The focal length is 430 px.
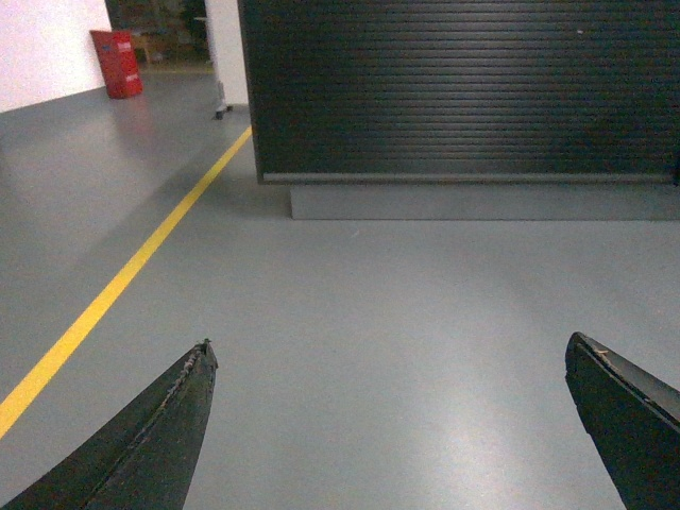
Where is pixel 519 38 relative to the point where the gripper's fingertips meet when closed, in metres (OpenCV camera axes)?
(0.454, -0.643, 1.065)

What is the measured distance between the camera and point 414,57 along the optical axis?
1.190m

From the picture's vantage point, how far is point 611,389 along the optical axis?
0.271 feet

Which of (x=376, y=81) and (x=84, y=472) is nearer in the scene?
(x=84, y=472)

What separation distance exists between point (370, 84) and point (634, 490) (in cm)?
127.6

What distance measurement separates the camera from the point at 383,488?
67.1 centimetres

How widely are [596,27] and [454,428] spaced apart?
111.8 cm

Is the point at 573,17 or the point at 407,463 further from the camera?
the point at 573,17

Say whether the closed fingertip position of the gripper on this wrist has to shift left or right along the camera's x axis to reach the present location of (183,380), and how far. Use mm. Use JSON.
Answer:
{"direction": "left", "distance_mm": 41}

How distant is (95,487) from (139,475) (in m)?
0.011

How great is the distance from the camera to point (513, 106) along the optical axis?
124.1cm

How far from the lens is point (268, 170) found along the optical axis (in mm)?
1351

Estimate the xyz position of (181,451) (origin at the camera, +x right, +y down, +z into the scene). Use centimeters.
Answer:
(-3.2, 3.6, 8.2)

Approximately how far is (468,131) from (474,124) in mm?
25

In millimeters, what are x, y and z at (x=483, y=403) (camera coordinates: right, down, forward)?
(251, 261, 800)

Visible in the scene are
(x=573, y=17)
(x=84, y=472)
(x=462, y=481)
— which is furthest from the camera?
(x=573, y=17)

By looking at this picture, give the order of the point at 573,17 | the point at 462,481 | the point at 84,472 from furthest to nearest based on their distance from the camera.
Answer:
the point at 573,17 > the point at 462,481 > the point at 84,472

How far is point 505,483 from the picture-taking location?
668 mm

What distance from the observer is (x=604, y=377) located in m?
0.085

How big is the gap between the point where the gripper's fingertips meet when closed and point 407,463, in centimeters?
68.6

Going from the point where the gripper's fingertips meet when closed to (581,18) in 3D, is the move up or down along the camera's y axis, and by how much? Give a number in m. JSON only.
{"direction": "up", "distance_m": 0.682}

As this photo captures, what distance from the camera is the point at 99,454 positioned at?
67mm

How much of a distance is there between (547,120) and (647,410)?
136.7 centimetres

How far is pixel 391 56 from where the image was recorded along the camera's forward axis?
1.193m

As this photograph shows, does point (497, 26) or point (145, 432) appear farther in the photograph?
point (497, 26)

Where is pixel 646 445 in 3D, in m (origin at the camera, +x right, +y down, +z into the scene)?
(0.053, 0.033, 0.076)

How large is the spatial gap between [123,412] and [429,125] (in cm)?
129.8
